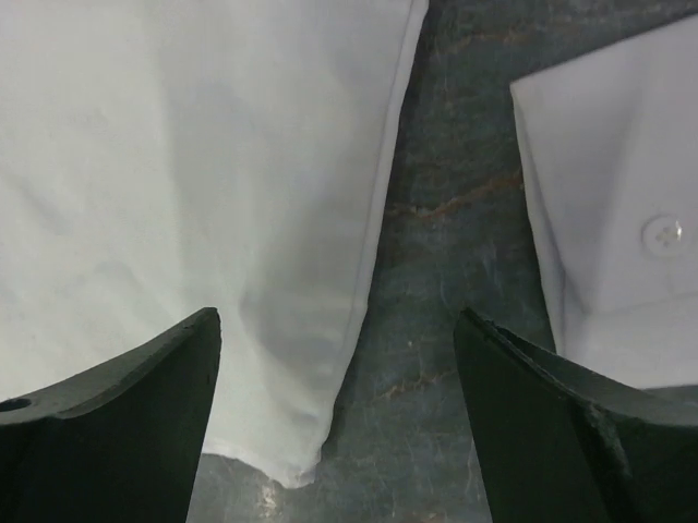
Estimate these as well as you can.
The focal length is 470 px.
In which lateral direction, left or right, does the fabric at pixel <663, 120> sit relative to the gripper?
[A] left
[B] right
B
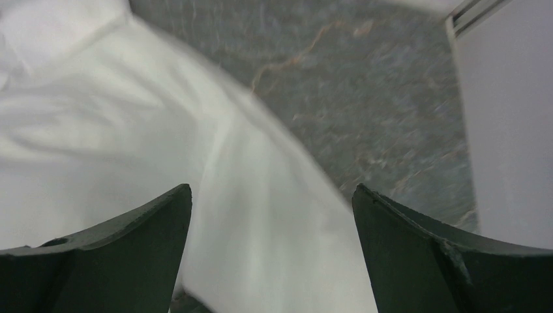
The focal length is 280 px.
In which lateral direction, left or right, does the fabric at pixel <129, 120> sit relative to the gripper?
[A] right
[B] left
B
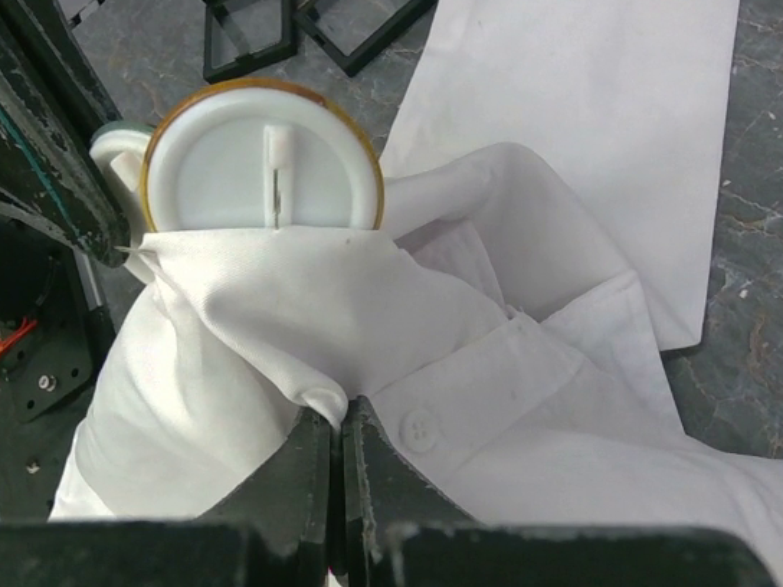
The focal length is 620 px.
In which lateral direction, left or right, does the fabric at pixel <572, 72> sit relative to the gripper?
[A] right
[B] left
A
